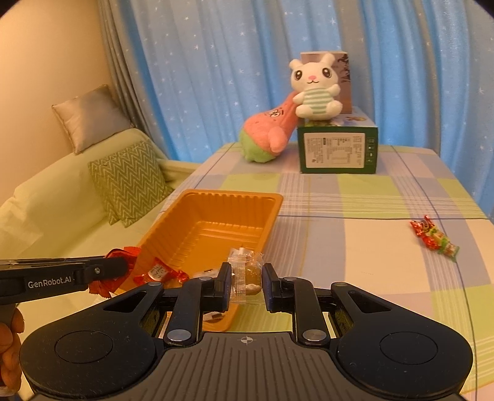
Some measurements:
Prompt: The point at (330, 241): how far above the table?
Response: About 0.0 inches.

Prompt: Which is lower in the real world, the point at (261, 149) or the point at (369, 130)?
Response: The point at (261, 149).

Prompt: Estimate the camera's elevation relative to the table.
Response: About 11.7 inches.

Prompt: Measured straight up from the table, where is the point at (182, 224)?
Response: About 1.1 inches.

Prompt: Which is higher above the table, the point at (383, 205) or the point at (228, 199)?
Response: The point at (228, 199).

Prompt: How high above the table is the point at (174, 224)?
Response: About 1.6 inches.

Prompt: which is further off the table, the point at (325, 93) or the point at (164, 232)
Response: The point at (325, 93).

